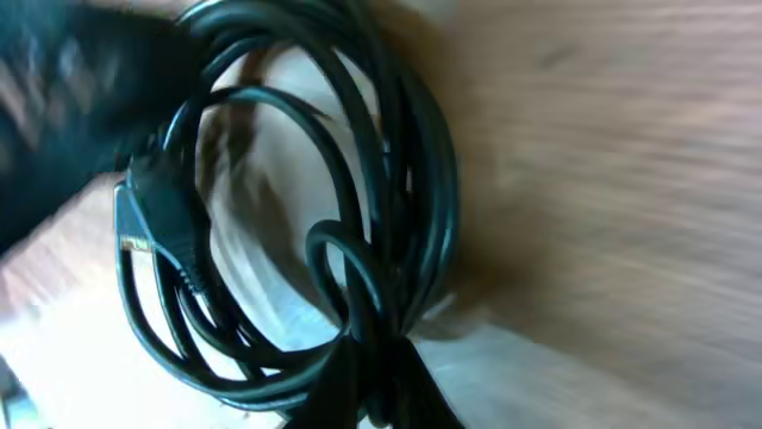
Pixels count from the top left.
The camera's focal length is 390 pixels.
Before grasping the coil at pixel 435,179, does the gripper need to go left? no
Should the gripper go up or down in the onboard camera view so it's aimed squarely at the coil at pixel 435,179? up
How far must you still advance to be level with the coil at pixel 435,179? 14 mm
